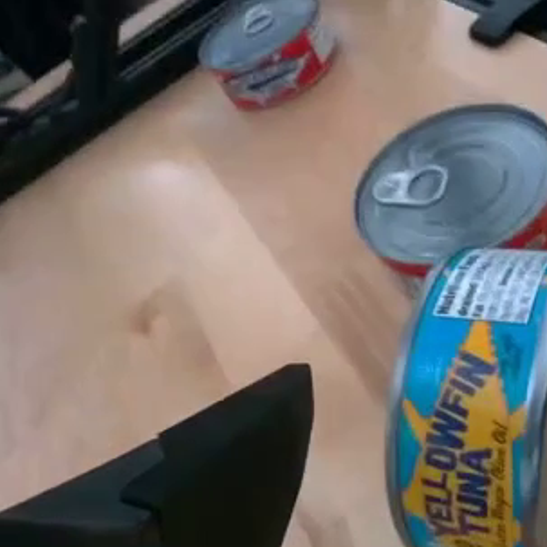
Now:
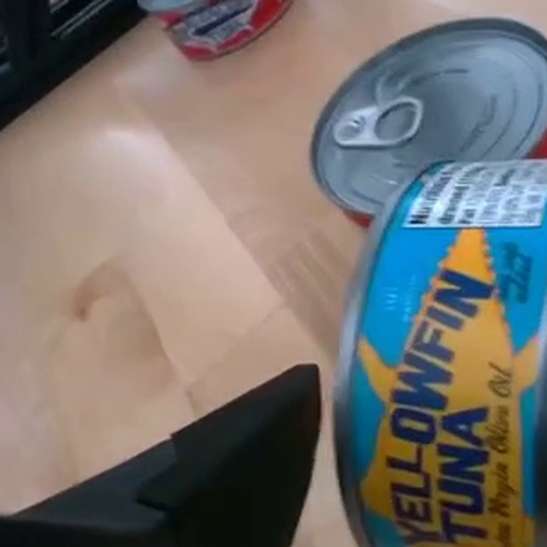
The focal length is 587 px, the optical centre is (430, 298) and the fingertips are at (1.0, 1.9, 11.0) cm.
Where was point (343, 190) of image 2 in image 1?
[381, 241]
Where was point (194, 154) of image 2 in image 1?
[243, 193]
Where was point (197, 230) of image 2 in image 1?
[246, 261]
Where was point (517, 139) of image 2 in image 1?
[524, 208]
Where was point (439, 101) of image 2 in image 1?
[461, 171]
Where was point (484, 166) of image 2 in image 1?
[492, 261]
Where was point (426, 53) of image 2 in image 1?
[451, 129]
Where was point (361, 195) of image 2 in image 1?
[395, 246]
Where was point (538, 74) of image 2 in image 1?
[542, 155]
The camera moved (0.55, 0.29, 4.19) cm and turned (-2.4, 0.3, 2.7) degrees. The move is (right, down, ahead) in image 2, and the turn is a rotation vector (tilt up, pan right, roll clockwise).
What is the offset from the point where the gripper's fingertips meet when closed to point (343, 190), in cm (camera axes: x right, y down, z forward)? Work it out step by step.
In image 1: (381, 241)
Lens distortion: small
Without the rotation = (381, 241) rotated by (2.4, -0.3, -2.7) degrees = (374, 219)
Shift in x = 374 - 343 = 31 px
Pixels from centre = 374 - 430 = -56 px
Depth = (focal length · move right - pixels from centre · move ahead) / shift = (587 · 0.55 - (-56) · 4.19) / 31 = (322.85 - (-234.64)) / 31 = 557.49 / 31 = 18.0 cm
Right of the camera = (x - centre x) · depth / focal length = (343 - 430) · 18.0 / 587 = -2.7 cm
Down from the camera = (y - centre y) · depth / focal length = (190 - 298) · 18.0 / 587 = -3.3 cm
From the fingertips = (right, down, depth) - fingertips = (-2.7, -3.3, 18.0) - (1.0, 1.9, 11.0) = (-3.7, -5.2, 7.0) cm
Would closing now pinch that exact spot? no
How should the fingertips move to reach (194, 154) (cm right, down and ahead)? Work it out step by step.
In image 1: (243, 193)
Lens distortion: small
Without the rotation = (243, 193) rotated by (2.4, -0.3, -2.7) degrees = (233, 176)
Shift in x = 233 - 194 = 39 px
Pixels from centre = 233 - 430 = -197 px
Depth = (focal length · move right - pixels from centre · move ahead) / shift = (587 · 0.55 - (-197) · 4.19) / 39 = (322.85 - (-825.43)) / 39 = 1148.28 / 39 = 29.4 cm
Right of the camera ≈ -12.0 cm
Down from the camera ≈ -7.3 cm
From the fingertips = (right, down, depth) - fingertips = (-12.0, -7.3, 29.4) - (1.0, 1.9, 11.0) = (-13.0, -9.2, 18.4) cm
Would closing now pinch that exact spot? no
